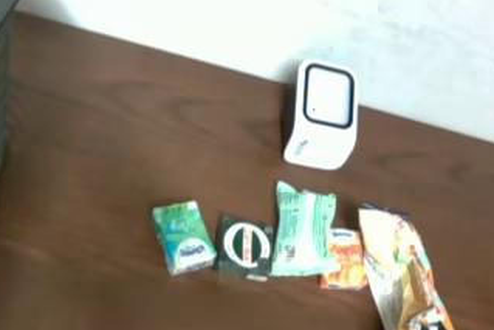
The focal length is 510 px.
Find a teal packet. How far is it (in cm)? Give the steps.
Location: (178, 225)
Edge pixels: (173, 205), (194, 268)
Span in pixels = √((194 - 173)² + (268 - 205)²) = 66 px
Actual span ≈ 7.6 cm
Depth = focal length × actual span / span in pixels = 510 × 7.6 / 66 = 58.7 cm
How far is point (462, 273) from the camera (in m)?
0.69
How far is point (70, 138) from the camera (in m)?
0.60
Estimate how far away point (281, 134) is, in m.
0.70
